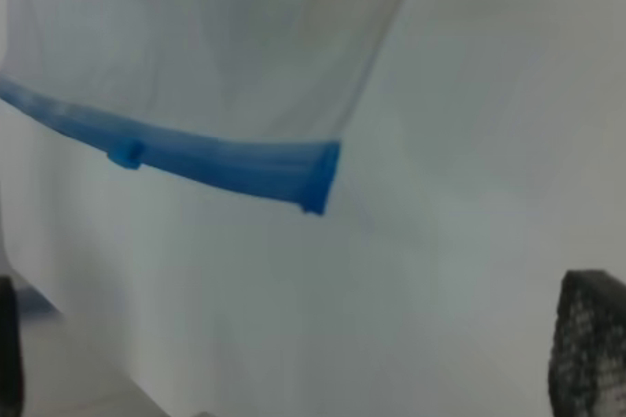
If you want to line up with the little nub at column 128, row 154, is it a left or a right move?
Hmm, left.
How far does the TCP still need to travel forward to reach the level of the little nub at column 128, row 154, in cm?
The little nub at column 128, row 154: 7 cm.
